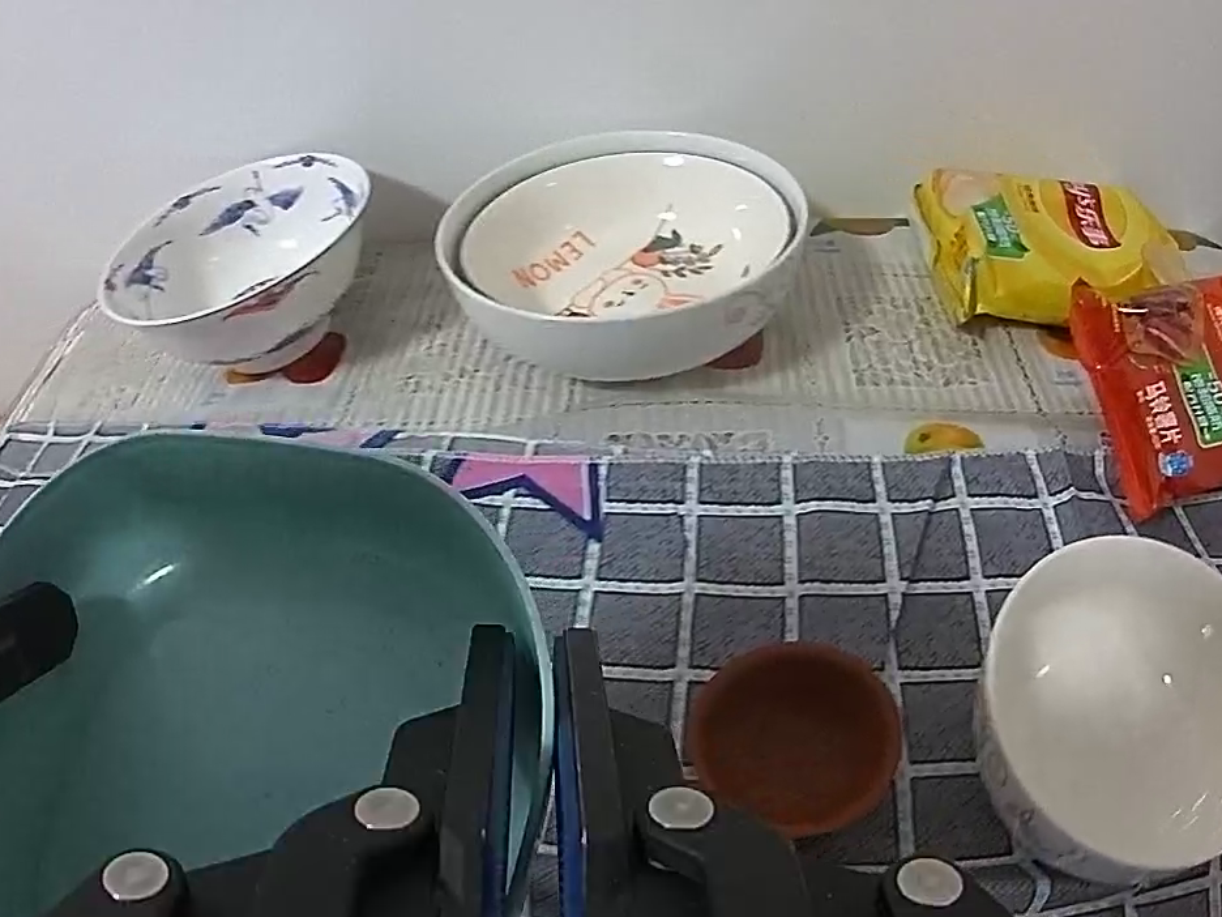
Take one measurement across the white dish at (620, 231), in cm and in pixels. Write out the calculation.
Real span ≈ 18.0 cm
Edge pixels: (464, 235), (789, 235)
Span in the image = 789 - 464 = 325 px
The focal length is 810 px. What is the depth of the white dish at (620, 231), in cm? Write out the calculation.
Depth = focal length * real span / span in the image = 810 * 18.0 / 325 = 44.9 cm
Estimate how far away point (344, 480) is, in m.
0.147
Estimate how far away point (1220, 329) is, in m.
0.280
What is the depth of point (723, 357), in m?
0.416
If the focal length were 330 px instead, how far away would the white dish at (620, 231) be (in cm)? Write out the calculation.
Depth = focal length * real span / span in the image = 330 * 18.0 / 325 = 18.3 cm
